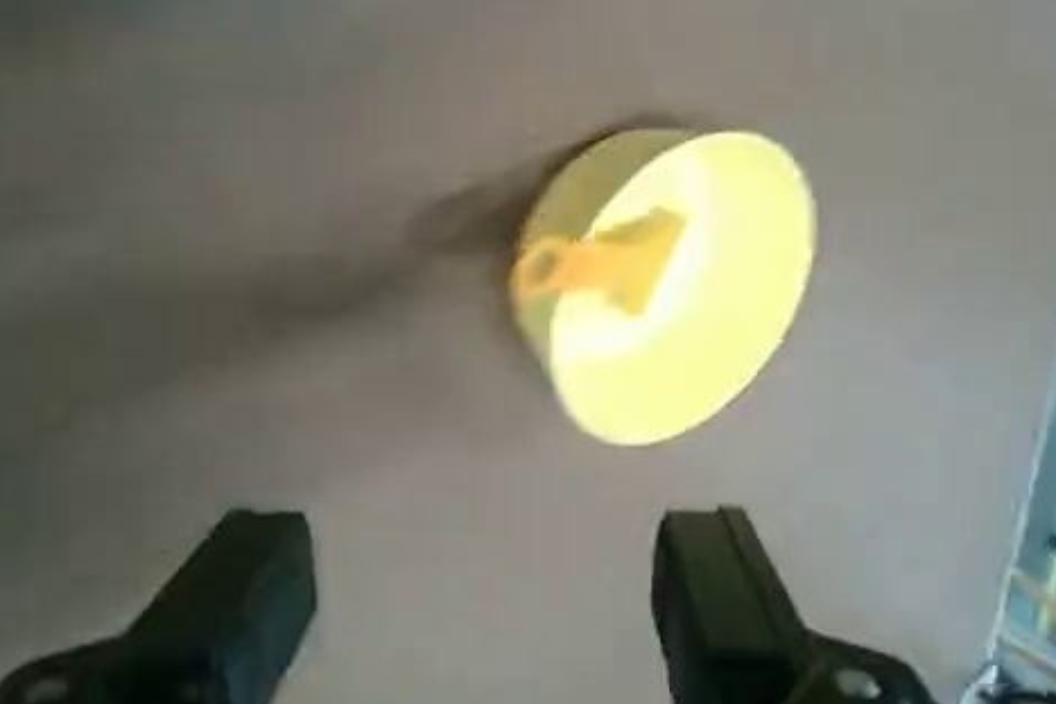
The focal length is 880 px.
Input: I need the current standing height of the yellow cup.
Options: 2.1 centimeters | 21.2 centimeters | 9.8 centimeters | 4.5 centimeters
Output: 4.5 centimeters
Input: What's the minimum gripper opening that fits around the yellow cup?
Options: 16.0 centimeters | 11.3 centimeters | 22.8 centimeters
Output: 11.3 centimeters
